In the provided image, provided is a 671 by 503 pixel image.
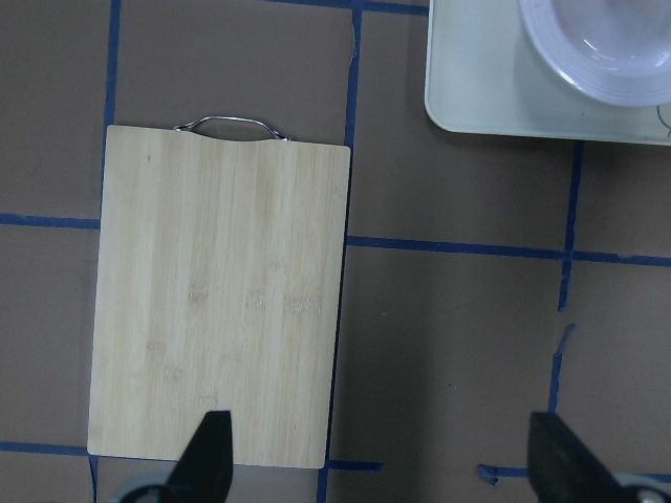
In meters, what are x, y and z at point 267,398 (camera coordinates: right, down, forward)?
(-0.074, 0.152, 0.497)

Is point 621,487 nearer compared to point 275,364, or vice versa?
point 621,487

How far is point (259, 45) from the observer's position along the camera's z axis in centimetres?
49.0

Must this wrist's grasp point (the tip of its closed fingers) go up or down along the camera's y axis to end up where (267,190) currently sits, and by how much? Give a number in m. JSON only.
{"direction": "up", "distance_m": 0.119}

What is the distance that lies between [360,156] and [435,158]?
0.258 feet

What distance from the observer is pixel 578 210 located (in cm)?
51.1

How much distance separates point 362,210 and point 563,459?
0.393 metres

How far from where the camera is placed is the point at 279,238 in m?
0.489

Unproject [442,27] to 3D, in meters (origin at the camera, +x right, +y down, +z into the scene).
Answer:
(0.105, -0.227, 0.493)

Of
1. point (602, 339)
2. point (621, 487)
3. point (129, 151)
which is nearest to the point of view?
point (621, 487)

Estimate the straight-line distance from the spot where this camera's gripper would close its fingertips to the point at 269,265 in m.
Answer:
0.342

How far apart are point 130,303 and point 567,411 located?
473 mm

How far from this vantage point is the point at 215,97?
1.610 ft

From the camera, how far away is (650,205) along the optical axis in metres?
0.514

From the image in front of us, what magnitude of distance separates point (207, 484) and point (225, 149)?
16.06 inches

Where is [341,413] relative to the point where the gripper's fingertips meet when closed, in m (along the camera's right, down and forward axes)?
(-0.011, 0.114, 0.354)

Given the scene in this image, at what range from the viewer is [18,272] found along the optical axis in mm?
492

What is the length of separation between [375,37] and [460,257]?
24.3 cm

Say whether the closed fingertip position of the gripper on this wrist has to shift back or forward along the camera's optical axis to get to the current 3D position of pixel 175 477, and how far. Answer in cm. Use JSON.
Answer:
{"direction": "back", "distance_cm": 4.9}

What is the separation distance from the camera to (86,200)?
491mm

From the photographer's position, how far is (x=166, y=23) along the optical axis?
0.485 metres

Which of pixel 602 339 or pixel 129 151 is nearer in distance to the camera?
pixel 129 151

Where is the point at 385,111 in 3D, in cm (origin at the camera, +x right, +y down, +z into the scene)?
(4.7, -14.3, 49.9)

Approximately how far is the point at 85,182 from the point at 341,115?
0.268 meters

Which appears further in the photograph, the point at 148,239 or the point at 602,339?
the point at 602,339

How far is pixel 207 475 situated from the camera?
0.120m

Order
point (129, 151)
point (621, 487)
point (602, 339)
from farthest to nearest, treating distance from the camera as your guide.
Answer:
point (602, 339), point (129, 151), point (621, 487)
